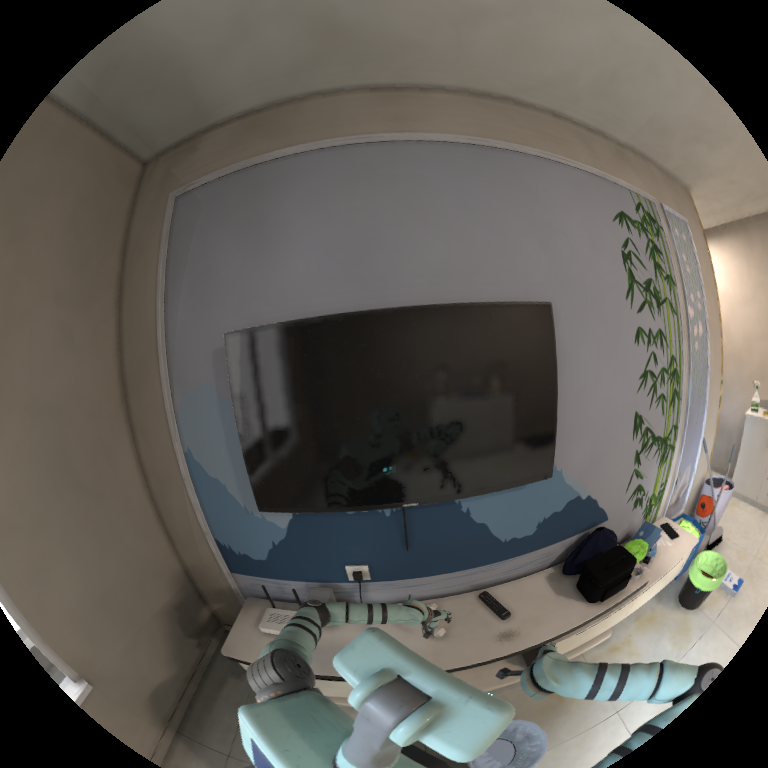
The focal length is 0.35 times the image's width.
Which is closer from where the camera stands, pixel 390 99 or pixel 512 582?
pixel 390 99

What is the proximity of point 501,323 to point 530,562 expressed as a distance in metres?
0.999

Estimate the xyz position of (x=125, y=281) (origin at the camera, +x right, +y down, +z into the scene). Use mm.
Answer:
(-1095, -434, 693)

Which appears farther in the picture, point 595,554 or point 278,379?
point 595,554

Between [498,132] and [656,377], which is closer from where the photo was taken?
[498,132]

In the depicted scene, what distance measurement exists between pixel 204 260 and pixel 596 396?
1.472 meters

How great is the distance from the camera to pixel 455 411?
689mm

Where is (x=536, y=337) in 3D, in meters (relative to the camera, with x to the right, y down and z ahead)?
(0.434, -0.132, 0.669)

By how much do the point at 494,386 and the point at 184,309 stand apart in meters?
1.019

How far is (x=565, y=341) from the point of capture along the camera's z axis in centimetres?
74.7

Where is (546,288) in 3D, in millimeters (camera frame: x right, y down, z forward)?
(532, -313, 726)

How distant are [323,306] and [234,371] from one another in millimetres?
314

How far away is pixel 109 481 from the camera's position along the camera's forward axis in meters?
0.586

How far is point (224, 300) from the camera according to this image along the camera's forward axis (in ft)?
2.352

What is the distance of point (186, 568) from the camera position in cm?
84.7

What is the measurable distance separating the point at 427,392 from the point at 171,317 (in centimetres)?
90.1

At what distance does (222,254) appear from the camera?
2.292 ft

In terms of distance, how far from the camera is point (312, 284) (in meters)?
0.719

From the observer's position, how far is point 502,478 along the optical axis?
0.715m

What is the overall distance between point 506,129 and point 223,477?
172.9 cm

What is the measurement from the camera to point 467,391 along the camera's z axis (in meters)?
0.683
